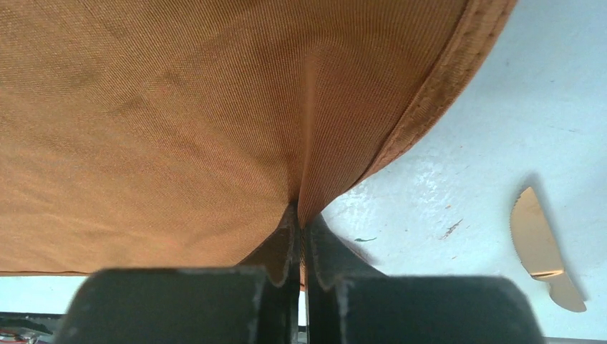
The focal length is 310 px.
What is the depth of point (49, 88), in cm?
9.7
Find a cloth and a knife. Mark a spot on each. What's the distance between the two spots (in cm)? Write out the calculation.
Cloth: at (197, 112), depth: about 10.2 cm
Knife: at (536, 246), depth: about 16.9 cm
Offset across the image: about 17.5 cm
Depth offset = 16.9 - 10.2 = 6.7 cm
Straight-line distance = sqrt(offset across the image^2 + depth offset^2) = sqrt(17.5^2 + 6.7^2) = 18.7 cm
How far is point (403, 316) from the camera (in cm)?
3.0
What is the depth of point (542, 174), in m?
0.122
